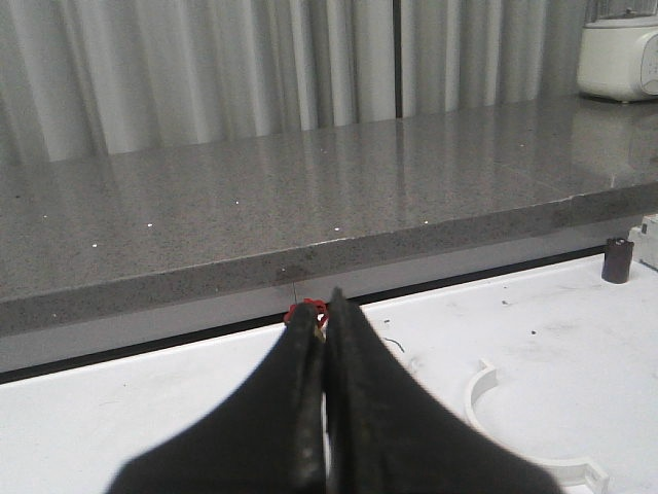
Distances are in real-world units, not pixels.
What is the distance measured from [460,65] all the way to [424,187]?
0.622 metres

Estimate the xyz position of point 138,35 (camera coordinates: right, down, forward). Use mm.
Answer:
(-384, -378, 1019)

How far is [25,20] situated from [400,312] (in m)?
0.881

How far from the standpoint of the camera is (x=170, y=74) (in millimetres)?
1052

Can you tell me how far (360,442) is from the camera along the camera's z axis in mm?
70

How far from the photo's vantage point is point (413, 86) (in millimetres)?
1201

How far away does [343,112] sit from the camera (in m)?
1.168

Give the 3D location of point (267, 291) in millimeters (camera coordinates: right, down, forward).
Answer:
(-74, 80, 599)

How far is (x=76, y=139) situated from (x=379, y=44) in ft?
2.244

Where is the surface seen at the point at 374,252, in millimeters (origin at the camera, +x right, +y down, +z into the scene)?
(54, 34, 609)

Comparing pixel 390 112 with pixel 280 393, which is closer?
pixel 280 393

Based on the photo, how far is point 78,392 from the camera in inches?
20.51

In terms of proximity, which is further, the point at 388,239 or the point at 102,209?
the point at 102,209

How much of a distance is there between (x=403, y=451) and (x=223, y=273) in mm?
524

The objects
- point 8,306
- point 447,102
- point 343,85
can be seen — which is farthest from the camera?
point 447,102

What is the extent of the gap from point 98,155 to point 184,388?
751 millimetres

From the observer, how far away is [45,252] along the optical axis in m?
0.623

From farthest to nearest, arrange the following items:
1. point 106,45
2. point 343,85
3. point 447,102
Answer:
point 447,102 > point 343,85 > point 106,45

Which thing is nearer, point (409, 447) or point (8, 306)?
point (409, 447)

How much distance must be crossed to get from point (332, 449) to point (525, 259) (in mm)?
671

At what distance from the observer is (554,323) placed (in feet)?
1.865

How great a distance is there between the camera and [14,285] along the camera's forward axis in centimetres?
54.6

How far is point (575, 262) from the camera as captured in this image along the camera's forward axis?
0.693 metres
